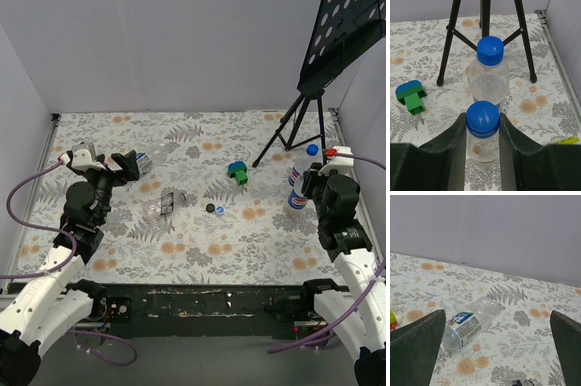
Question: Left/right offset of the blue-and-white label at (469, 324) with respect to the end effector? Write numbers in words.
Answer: Left: seven centimetres.

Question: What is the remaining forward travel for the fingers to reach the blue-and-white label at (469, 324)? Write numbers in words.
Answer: Twelve centimetres.

